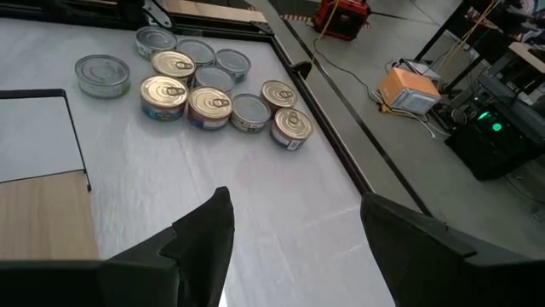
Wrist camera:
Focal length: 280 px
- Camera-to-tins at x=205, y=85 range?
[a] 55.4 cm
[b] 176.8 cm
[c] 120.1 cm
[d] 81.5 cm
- a
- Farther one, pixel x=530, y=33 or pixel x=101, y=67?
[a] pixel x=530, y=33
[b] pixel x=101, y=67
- a
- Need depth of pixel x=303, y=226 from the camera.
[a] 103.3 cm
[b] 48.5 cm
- b
